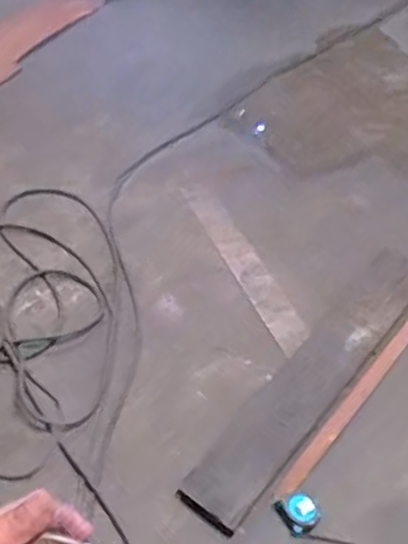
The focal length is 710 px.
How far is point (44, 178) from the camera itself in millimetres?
2267

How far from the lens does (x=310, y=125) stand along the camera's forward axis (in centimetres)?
266.2

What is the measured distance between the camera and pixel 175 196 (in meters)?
2.267

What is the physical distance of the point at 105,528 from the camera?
1.522 meters

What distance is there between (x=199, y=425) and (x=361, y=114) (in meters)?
1.452

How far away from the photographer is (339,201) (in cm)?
233.5

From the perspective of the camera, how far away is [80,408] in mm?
1740

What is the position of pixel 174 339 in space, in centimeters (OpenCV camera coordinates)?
(-7.9, 18.1, 192.0)

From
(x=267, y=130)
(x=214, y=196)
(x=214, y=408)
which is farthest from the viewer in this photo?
(x=267, y=130)

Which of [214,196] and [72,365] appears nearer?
[72,365]

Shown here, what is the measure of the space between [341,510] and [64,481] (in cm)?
61.7

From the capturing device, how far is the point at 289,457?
1.689m

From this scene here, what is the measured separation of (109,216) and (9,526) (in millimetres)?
1794

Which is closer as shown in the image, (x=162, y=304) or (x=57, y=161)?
(x=162, y=304)

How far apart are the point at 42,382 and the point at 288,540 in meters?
0.694

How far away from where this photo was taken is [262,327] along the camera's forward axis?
1.952 meters

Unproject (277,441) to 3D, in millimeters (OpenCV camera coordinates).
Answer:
(173, 403, 1716)

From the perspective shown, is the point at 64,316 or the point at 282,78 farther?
the point at 282,78

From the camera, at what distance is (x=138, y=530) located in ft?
5.044

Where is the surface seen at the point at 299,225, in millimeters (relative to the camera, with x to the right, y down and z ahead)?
(294, -145, 2241)

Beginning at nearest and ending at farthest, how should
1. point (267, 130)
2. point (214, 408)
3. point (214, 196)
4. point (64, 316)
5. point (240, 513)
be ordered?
point (240, 513)
point (214, 408)
point (64, 316)
point (214, 196)
point (267, 130)

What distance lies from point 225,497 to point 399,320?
2.334 ft

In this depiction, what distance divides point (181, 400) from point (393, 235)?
0.872 meters
